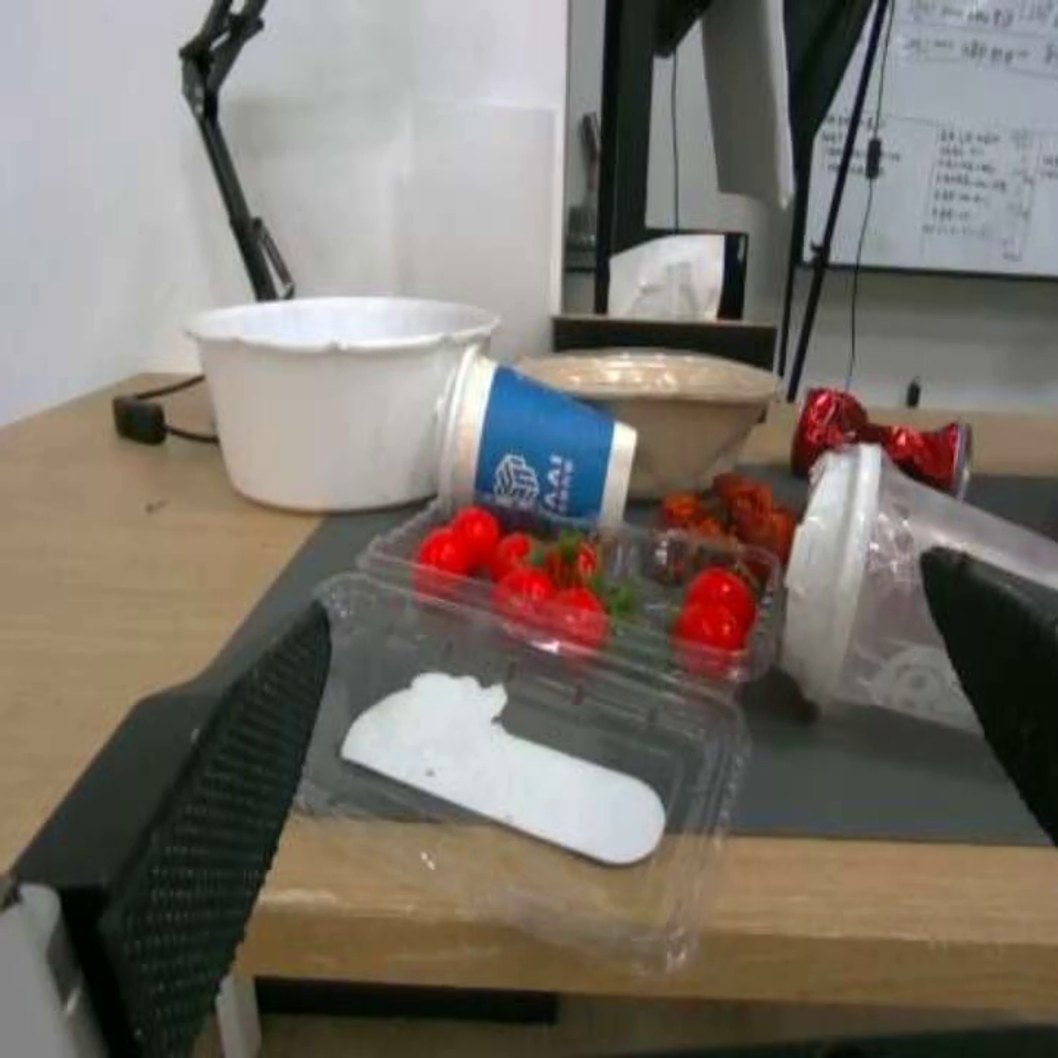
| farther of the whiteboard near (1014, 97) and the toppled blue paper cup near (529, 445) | the whiteboard |
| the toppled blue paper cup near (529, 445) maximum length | 0.12 meters |
